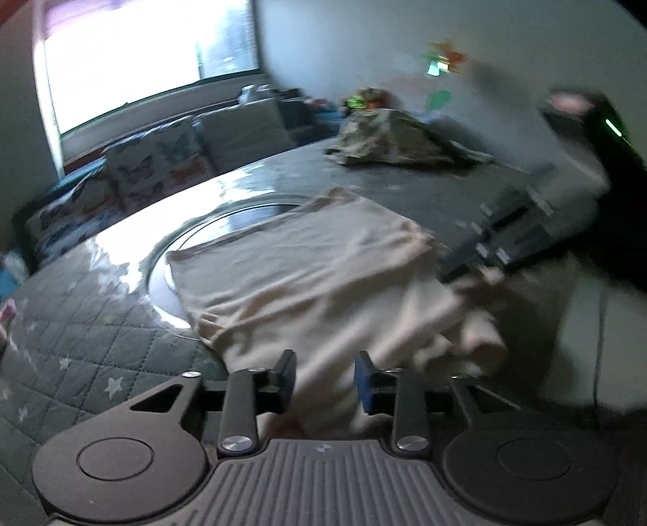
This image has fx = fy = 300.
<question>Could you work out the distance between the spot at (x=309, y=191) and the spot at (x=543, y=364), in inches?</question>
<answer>17.1</answer>
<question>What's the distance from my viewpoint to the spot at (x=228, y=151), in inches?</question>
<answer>69.8</answer>
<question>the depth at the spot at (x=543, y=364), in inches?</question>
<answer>7.8</answer>
